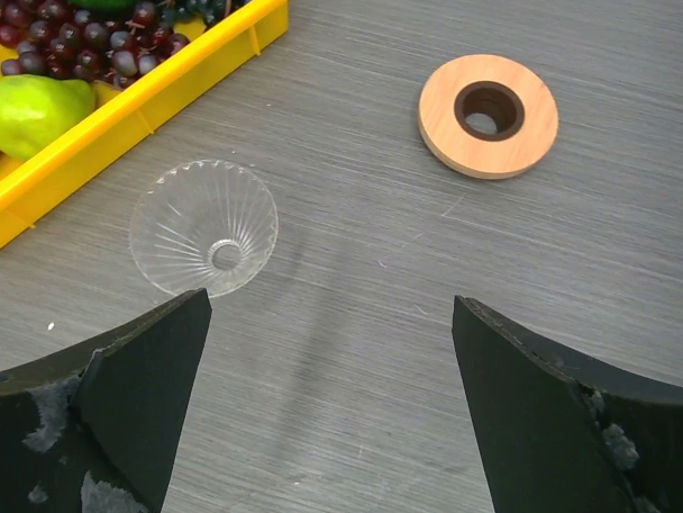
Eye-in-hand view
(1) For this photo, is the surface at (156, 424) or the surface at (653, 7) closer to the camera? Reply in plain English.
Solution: Closer: the surface at (156, 424)
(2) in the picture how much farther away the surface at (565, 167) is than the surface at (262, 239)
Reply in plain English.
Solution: Around 8.7 cm deeper.
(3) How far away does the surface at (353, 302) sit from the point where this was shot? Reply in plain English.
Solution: I'd estimate 35.1 cm.
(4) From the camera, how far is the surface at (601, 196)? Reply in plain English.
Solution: About 38.4 cm.
